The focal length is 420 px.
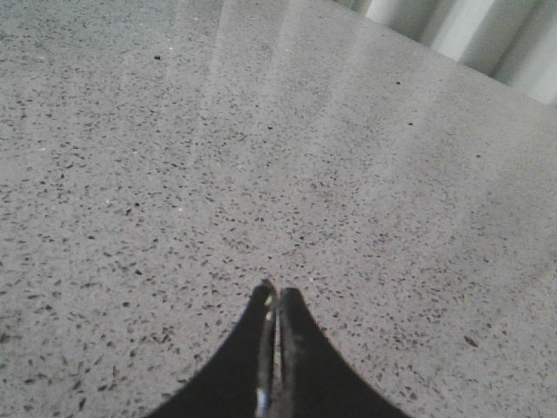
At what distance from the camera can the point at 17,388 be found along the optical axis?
0.12m

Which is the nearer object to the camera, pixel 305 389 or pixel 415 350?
pixel 305 389

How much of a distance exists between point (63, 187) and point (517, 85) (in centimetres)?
59.8

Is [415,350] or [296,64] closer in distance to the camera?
[415,350]

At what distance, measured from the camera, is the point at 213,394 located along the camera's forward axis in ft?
0.22

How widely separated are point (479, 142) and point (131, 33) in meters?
0.29

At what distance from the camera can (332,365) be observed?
0.247ft

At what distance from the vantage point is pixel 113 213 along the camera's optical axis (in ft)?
0.58

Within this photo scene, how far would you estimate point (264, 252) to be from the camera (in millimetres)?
186

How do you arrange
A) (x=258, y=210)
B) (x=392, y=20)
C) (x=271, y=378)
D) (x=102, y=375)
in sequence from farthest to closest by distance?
1. (x=392, y=20)
2. (x=258, y=210)
3. (x=102, y=375)
4. (x=271, y=378)

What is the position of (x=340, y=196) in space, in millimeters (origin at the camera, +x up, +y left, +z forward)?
(2, -33, 239)

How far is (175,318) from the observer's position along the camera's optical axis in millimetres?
148

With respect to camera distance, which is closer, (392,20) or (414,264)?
(414,264)

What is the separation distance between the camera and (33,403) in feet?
0.38

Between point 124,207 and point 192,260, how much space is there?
3.9 centimetres

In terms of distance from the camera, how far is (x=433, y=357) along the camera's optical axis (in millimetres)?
172

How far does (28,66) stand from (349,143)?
0.648 feet

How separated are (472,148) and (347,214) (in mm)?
184

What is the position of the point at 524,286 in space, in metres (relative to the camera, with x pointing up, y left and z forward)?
(-0.046, -0.129, 0.229)

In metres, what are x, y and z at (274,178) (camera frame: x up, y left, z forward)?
(0.011, 0.004, 0.231)

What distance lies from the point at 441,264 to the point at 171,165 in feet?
0.48

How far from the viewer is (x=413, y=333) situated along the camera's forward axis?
7.02 inches

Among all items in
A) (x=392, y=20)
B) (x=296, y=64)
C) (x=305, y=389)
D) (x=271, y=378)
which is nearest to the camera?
(x=305, y=389)
